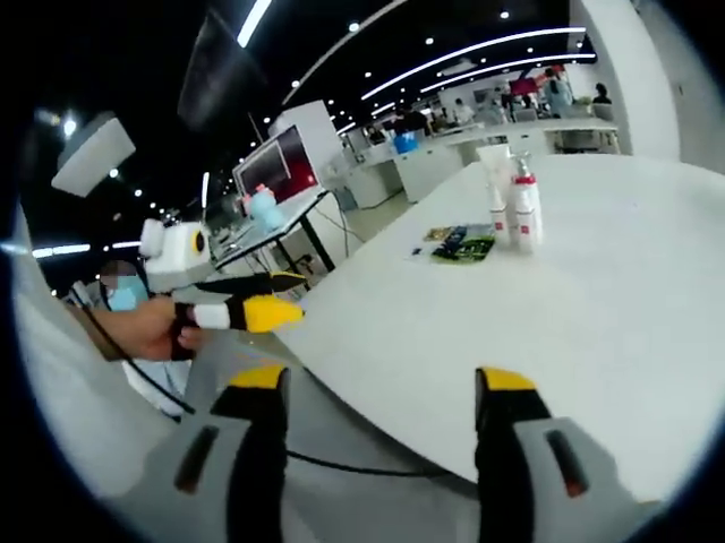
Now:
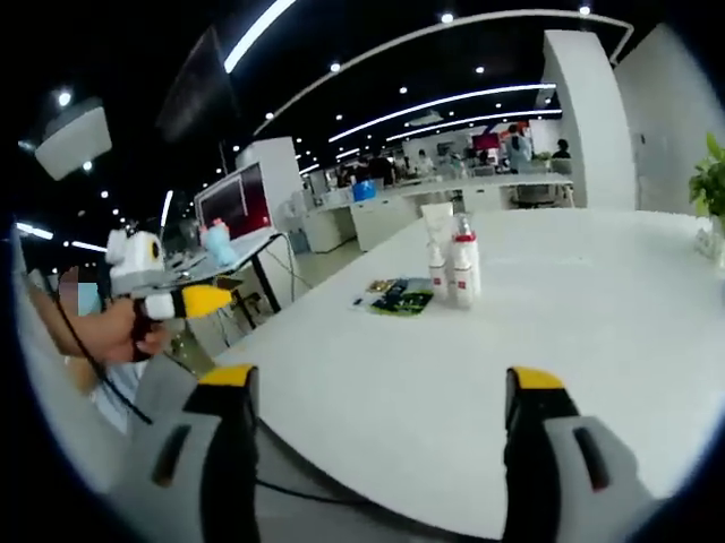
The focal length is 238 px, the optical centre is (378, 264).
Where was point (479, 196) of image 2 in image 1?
[524, 141]
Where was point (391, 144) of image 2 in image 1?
[426, 95]
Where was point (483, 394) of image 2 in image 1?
[552, 346]
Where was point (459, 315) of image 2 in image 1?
[522, 260]
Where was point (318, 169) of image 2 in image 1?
[355, 127]
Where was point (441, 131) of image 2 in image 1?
[475, 79]
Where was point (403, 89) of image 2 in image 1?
[429, 40]
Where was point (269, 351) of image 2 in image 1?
[326, 310]
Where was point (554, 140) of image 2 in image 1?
[592, 85]
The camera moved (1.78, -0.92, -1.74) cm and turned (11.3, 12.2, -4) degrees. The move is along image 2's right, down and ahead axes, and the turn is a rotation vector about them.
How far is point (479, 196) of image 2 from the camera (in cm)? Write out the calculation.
In image 1: (524, 141)
Lens distortion: too large to triangulate
Depth by eye ≈ 219.3 cm
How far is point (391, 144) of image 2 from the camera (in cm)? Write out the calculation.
In image 1: (426, 95)
Lens distortion: too large to triangulate
Depth by eye ≈ 526.0 cm
